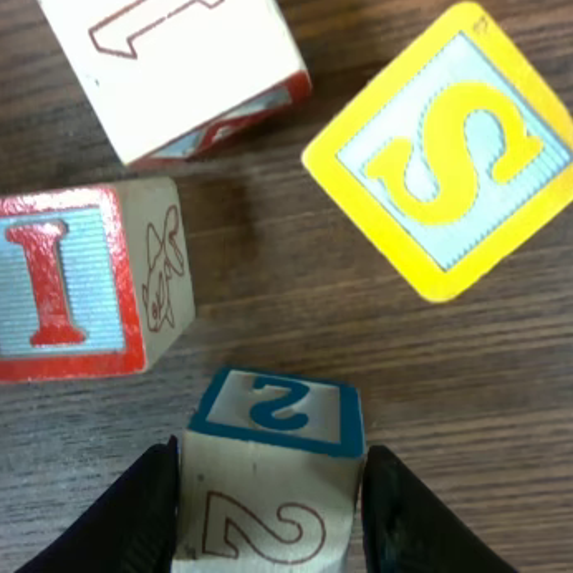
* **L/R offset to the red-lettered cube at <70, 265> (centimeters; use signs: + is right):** -3.0
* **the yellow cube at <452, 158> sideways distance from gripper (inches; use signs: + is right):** 1.0
